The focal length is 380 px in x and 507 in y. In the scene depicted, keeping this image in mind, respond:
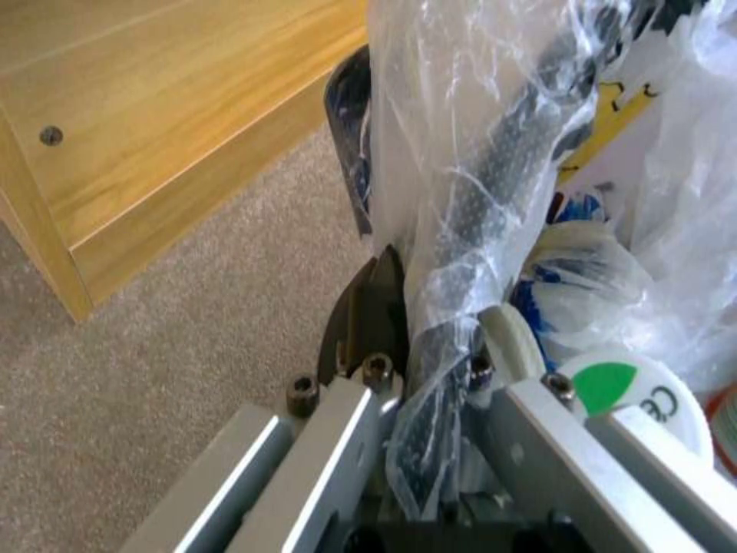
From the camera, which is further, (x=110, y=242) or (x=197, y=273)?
(x=197, y=273)

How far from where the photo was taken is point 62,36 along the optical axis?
0.329 m

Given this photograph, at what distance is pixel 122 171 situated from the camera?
0.304m

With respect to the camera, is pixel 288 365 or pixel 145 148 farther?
pixel 288 365

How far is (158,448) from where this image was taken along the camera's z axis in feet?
1.086

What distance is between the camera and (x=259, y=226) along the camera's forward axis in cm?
43.6

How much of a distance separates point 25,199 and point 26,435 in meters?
0.169

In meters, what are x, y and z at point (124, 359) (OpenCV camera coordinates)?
(-0.223, 0.055, 0.342)

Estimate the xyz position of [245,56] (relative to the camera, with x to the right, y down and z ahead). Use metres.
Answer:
(-0.130, -0.178, 0.397)

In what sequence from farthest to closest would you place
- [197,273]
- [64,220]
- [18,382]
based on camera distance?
[197,273] → [18,382] → [64,220]

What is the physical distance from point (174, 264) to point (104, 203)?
10.2 centimetres

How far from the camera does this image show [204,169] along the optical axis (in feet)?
1.146

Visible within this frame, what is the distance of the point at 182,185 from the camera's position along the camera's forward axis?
1.101 feet

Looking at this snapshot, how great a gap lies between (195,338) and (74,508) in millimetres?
136

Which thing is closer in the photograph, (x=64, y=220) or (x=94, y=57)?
(x=64, y=220)

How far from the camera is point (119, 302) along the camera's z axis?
0.355 metres

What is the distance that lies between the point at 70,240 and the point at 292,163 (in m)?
0.260

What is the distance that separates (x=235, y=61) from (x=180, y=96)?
68 mm

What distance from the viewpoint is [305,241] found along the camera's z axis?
45.5cm

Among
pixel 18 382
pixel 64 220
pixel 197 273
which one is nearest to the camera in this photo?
pixel 64 220

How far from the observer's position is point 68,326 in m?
0.333

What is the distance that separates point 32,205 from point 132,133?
0.368ft

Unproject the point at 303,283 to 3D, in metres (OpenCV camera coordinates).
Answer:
(-0.074, 0.003, 0.436)
